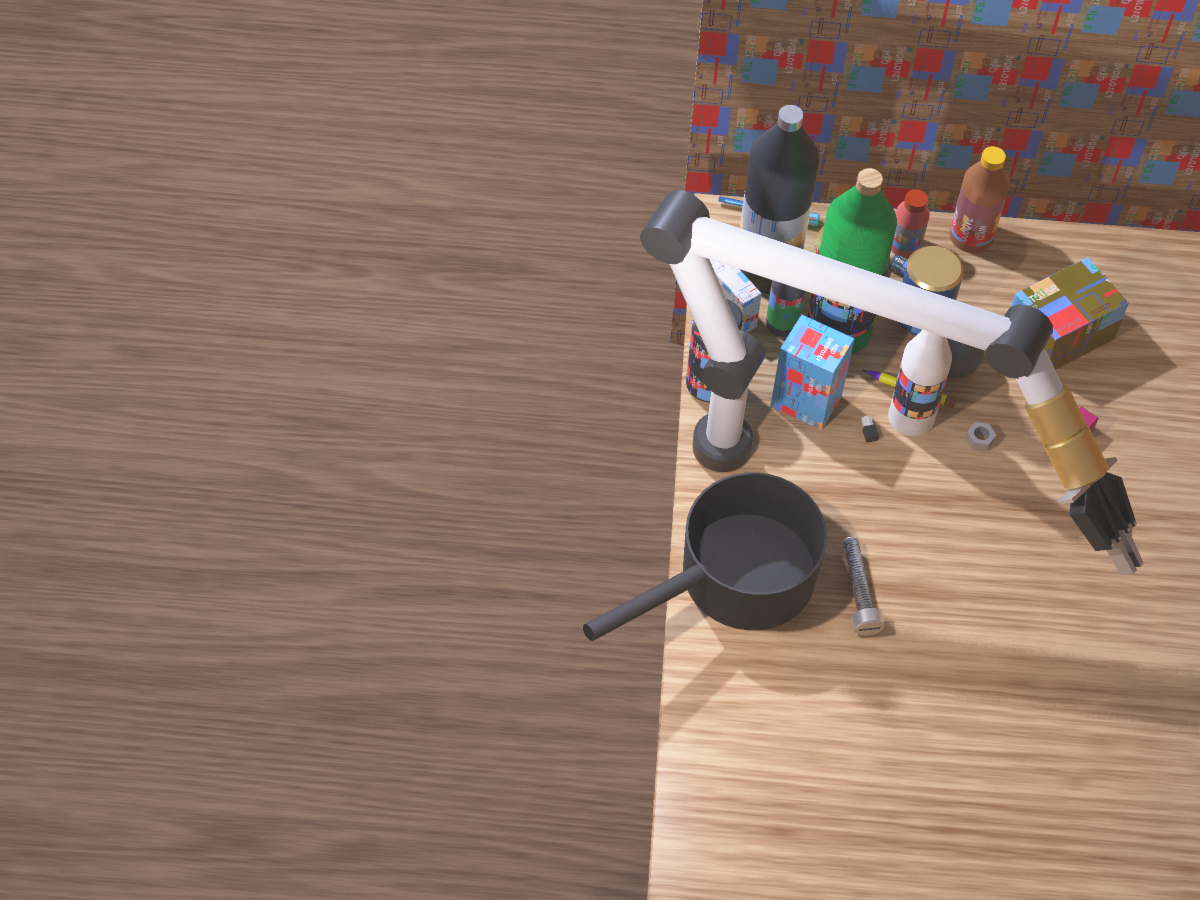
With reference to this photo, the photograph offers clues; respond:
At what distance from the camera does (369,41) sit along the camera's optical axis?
13.070 feet

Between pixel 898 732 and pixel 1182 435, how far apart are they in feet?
1.92

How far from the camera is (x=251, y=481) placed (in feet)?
11.37

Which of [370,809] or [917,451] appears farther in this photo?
[370,809]

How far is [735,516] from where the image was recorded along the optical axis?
2695 millimetres

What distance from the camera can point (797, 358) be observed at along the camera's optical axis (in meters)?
2.68

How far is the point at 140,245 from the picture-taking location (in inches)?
146.23

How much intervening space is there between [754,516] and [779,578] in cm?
9.2

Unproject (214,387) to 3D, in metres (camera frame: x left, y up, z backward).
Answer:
(0.638, 0.103, -3.561)

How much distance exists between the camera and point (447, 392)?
3568 millimetres

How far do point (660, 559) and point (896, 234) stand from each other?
2.468 feet

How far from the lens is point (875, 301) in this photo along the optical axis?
242.6 centimetres

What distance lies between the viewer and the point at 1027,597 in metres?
2.65

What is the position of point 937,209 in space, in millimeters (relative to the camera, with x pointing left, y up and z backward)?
(-516, 368, -3290)

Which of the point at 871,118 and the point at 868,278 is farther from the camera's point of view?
the point at 871,118

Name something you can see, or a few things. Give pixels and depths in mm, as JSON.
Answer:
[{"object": "bolt", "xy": [865, 612], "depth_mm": 2590}]

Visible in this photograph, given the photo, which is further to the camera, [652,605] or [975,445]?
[975,445]

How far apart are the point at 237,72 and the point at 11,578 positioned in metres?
1.09
